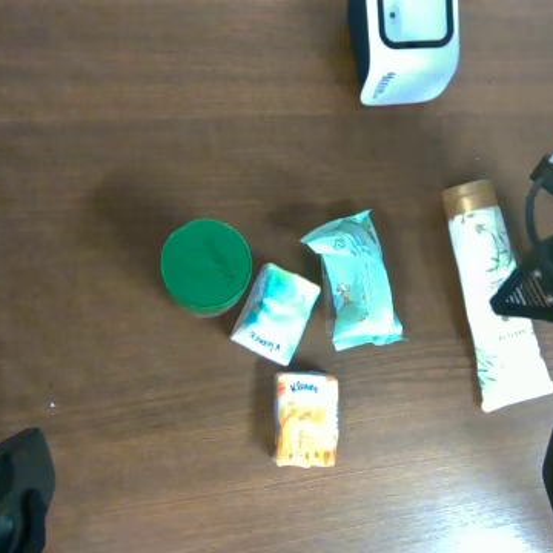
**Question:** Along the approach axis only, how far from the fingertips to the teal packet at <343, 240>?
Options: 31.9 cm | 19.3 cm
**Answer:** 31.9 cm

**Question:** By how much, and which way, is the green screw lid at <206, 261> off to the side of the gripper?
Options: 7.0 cm to the right | 7.0 cm to the left
**Answer:** 7.0 cm to the left

**Question:** how far forward along the tool axis is the green screw lid at <206, 261> relative to the finger tips
Options: 6.2 cm | 25.9 cm | 16.1 cm | 10.0 cm
**Answer:** 25.9 cm

**Question:** Which way is the teal packet at <343, 240> from the gripper, left or right?
Options: left | right
**Answer:** right

